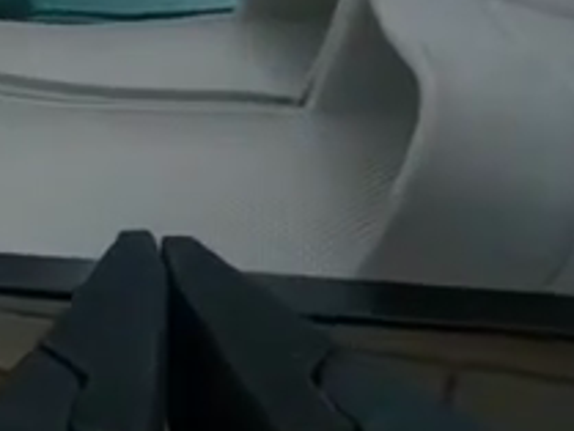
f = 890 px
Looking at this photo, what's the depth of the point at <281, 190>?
7.5 in

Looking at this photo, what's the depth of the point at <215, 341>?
3.1 in

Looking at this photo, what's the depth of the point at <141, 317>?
3.2 in

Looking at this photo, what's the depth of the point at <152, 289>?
3.5 in

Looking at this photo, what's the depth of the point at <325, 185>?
7.6 in

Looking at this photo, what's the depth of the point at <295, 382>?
2.8 in

